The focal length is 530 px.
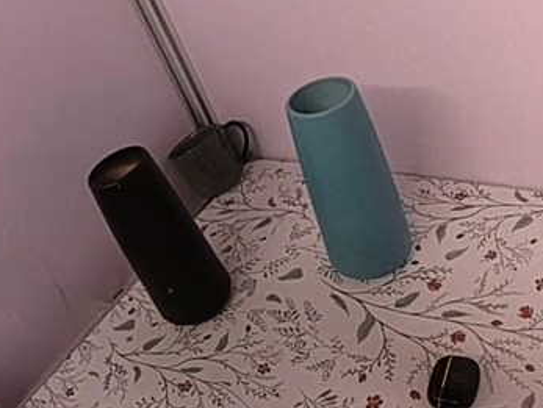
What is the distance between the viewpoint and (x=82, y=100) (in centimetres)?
70.6

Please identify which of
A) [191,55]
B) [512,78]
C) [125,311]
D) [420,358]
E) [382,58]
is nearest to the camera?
[420,358]

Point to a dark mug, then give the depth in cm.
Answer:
(207, 158), 81.2 cm

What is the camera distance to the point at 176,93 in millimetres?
837

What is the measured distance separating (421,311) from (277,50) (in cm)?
38.5

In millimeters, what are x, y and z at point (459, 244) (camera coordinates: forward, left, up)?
(584, -215, -44)

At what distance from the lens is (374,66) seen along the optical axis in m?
0.632

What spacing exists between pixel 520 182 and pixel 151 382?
501mm

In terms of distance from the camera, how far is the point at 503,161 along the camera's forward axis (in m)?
0.609

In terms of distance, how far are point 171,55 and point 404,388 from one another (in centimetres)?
59.0

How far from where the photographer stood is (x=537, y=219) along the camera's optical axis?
0.568 meters

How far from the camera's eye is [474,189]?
2.119ft

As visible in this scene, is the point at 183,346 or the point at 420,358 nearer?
the point at 420,358

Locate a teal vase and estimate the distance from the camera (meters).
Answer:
[348, 180], 0.510 meters

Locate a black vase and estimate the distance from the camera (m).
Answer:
(161, 235), 0.555 m

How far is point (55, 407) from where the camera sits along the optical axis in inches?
22.95

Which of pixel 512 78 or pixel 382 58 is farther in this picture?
pixel 382 58

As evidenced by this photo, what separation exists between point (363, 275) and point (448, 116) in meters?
0.217

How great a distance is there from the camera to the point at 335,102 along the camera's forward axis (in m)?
0.515

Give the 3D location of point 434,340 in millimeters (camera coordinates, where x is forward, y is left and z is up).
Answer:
(500, -162, -131)
